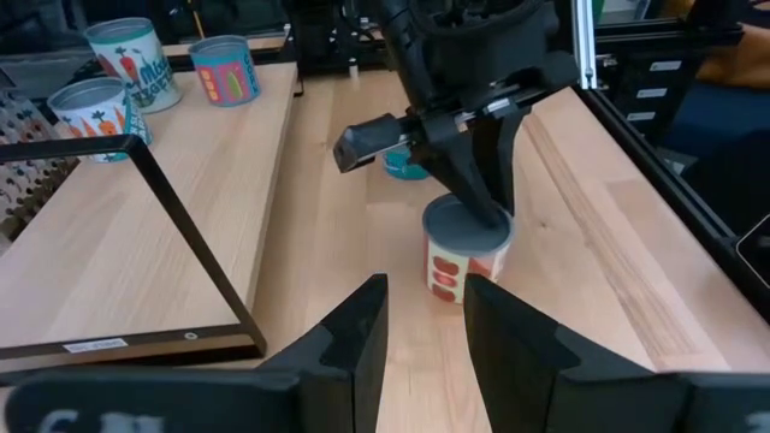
If the pink-labelled can seen at x=466, y=245 were moved to exactly where the teal can seen at x=397, y=167 is, would it look smaller in the photo?
Answer:
yes
If a depth map placed the pink-labelled can seen at x=466, y=245 at the distance where the teal can seen at x=397, y=167 really is, would the mapped distance for the pink-labelled can seen at x=466, y=245 be too low or too high?
Answer:
too high
If the gripper visits the pink-labelled can seen at x=466, y=245 and then comes home, is the homeward part of the trip rightward as seen from the wrist camera?
Answer:
no
